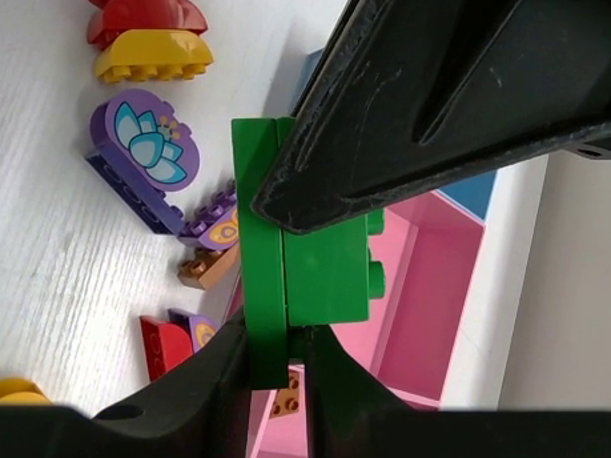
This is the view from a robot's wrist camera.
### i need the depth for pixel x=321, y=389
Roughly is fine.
about 9 centimeters

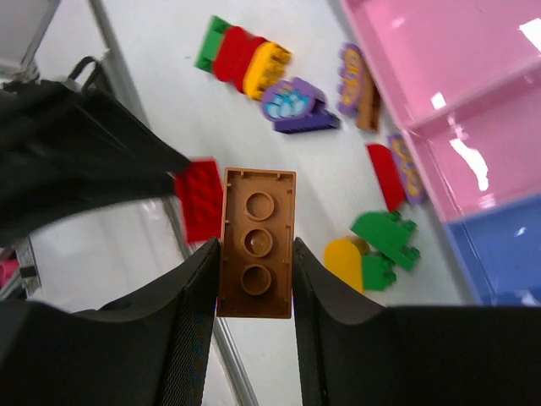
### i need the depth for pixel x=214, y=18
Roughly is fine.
about 39 centimeters

